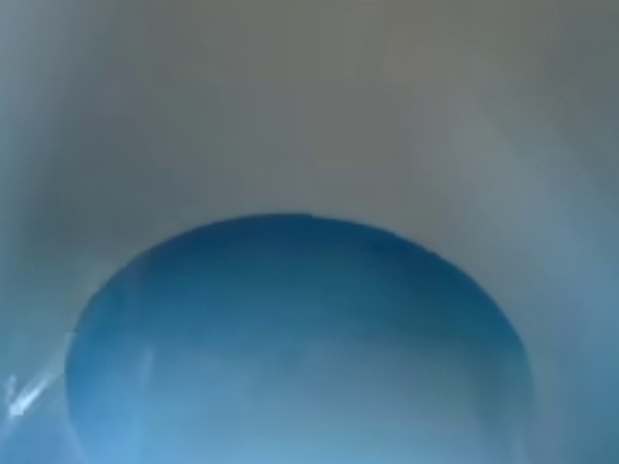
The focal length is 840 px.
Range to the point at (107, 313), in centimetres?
7 centimetres.
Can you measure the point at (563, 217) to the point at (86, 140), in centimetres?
4 centimetres.
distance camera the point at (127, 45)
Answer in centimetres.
6 centimetres.
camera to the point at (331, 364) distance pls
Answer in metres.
0.07 metres.
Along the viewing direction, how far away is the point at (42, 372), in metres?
0.08 metres.
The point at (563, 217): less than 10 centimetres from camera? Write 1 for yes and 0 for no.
1
